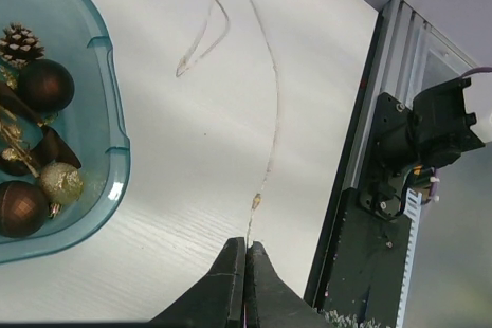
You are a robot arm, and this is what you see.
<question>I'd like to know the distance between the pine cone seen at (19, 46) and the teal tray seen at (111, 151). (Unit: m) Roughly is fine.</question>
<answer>0.14</answer>
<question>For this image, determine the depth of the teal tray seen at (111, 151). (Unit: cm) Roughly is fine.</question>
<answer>33</answer>
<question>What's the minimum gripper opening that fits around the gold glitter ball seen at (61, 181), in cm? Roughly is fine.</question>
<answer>3</answer>
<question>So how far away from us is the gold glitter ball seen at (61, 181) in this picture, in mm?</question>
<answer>356</answer>
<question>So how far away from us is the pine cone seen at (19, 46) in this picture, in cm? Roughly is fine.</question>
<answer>37</answer>
